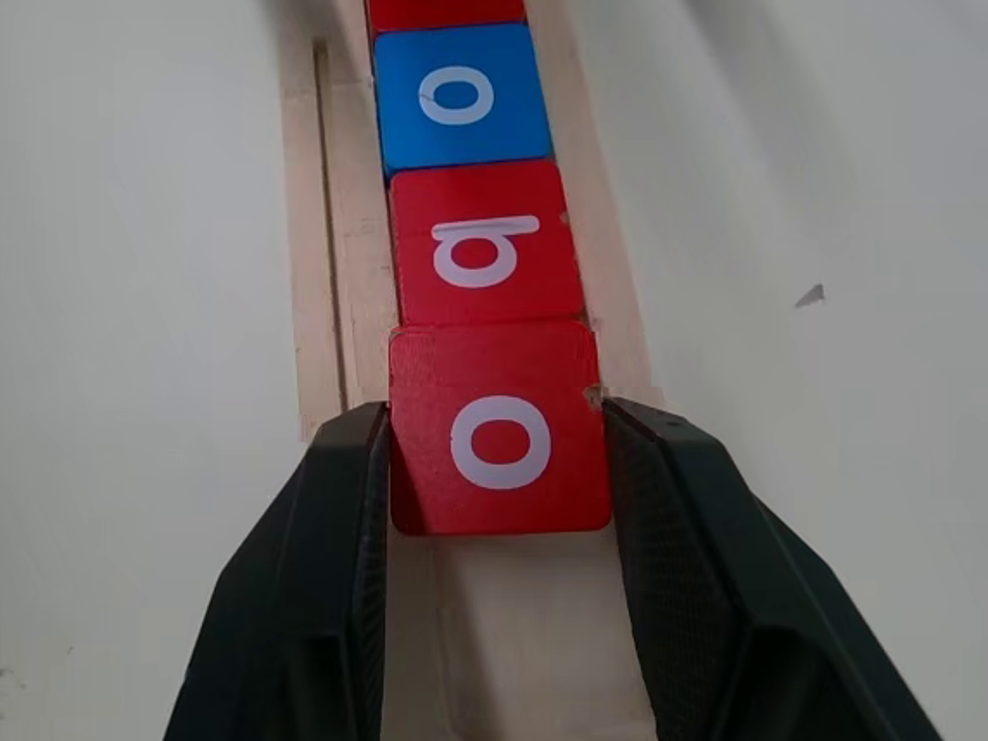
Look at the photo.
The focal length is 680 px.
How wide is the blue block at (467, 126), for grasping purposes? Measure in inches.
1.1 inches
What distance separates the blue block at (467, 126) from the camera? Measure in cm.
11.4 centimetres
